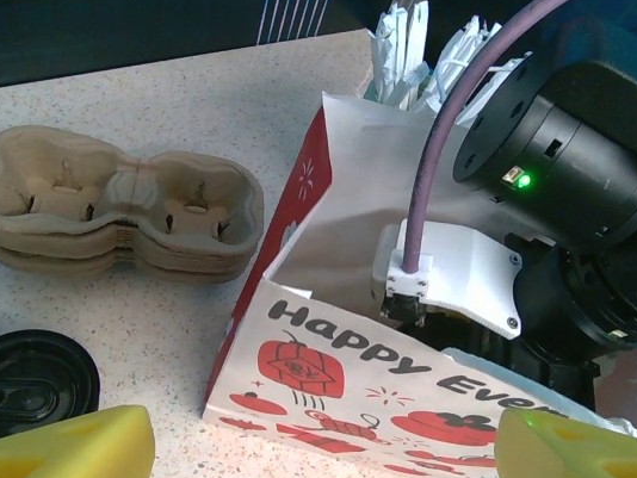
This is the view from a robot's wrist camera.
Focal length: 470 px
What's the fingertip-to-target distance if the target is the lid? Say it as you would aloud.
Thirty-one centimetres
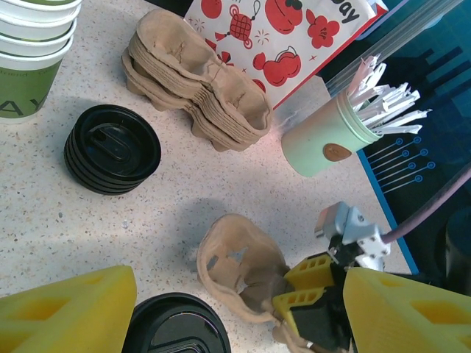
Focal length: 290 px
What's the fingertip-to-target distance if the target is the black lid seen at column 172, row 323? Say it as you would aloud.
Twelve centimetres
